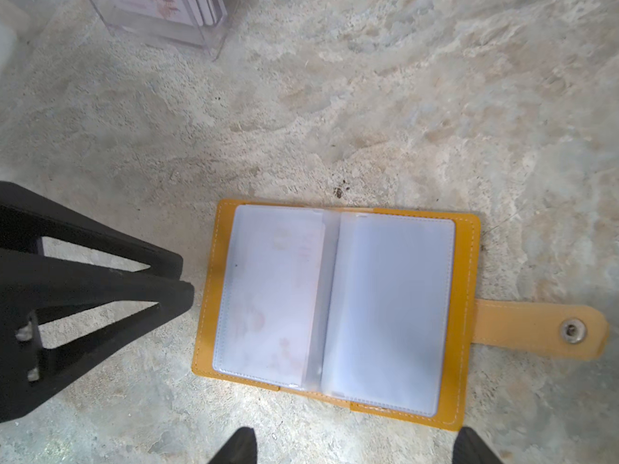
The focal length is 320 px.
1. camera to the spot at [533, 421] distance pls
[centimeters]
13.6cm.
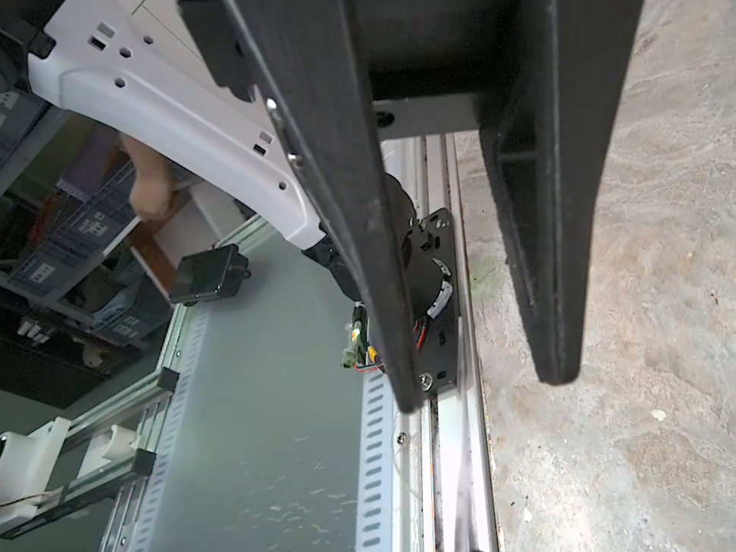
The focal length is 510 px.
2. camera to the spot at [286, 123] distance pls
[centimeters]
8.9cm.
